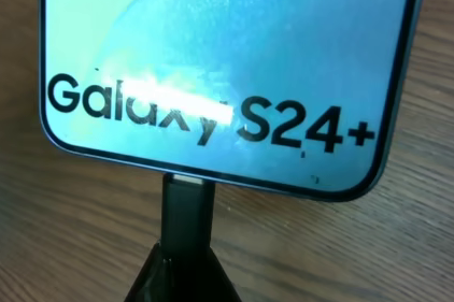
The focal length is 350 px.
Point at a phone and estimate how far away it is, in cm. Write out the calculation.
Pixel: (225, 46)
Edge pixels: (40, 72), (405, 72)
Size in the image = 405 - 40 = 365 px
Real size ≈ 7.2 cm
Depth = focal length × real size / size in the image = 350 × 7.2 / 365 = 6.9 cm
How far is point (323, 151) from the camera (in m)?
0.064
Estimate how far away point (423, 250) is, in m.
0.186
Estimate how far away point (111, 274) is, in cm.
24.1
